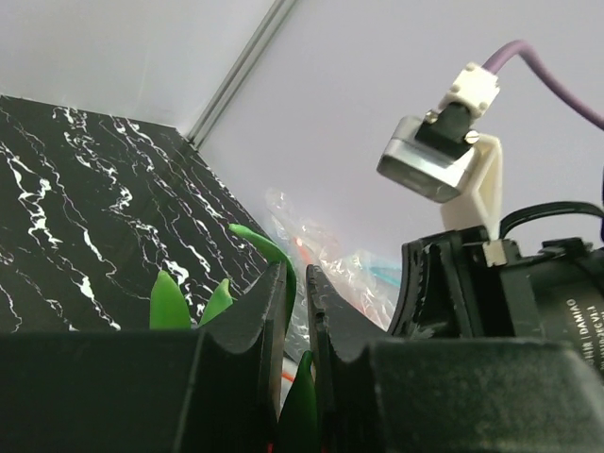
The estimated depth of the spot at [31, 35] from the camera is 0.491 meters.
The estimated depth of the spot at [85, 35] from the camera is 0.536 meters.
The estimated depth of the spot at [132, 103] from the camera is 0.687 meters.
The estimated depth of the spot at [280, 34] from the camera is 0.746 meters.
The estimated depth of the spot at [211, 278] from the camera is 0.531 meters.
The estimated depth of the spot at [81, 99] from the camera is 0.611 meters.
